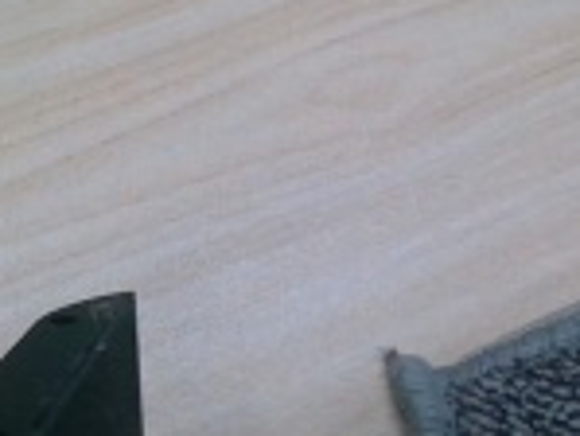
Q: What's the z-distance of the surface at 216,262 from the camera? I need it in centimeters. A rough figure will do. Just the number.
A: 13
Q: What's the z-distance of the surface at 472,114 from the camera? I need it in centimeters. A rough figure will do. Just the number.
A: 15
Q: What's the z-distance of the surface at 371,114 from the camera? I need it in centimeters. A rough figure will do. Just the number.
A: 15
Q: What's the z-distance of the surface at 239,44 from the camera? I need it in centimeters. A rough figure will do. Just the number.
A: 16
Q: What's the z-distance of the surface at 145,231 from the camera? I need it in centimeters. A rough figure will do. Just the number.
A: 13
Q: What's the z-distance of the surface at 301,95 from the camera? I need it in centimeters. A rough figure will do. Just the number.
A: 15
